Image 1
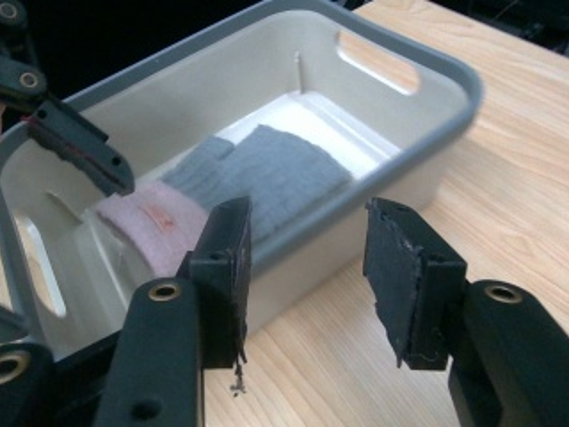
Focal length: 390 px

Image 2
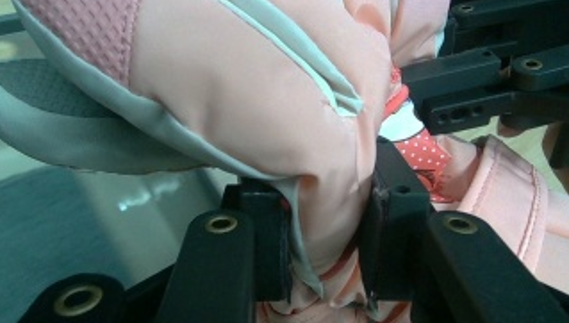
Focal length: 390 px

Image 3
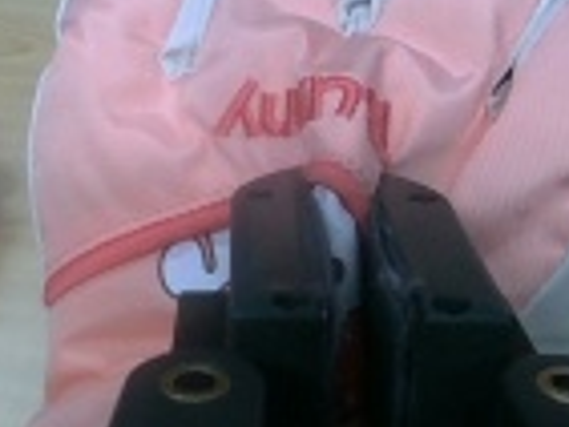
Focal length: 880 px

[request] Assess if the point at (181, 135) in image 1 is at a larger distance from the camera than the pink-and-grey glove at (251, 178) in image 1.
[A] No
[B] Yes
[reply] [B] Yes
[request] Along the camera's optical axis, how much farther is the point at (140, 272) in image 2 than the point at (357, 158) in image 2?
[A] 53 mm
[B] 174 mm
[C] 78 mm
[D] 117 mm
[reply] [B] 174 mm
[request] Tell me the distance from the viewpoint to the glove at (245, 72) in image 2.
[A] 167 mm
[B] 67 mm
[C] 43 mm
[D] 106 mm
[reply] [B] 67 mm
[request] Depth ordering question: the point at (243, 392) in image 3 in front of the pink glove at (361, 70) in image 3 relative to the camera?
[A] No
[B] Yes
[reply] [B] Yes
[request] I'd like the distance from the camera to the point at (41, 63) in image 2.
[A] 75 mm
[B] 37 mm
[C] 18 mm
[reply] [A] 75 mm
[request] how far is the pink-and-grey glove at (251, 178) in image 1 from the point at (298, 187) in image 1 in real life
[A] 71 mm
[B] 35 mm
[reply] [B] 35 mm
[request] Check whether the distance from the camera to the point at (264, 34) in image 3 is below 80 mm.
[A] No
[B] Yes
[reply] [A] No
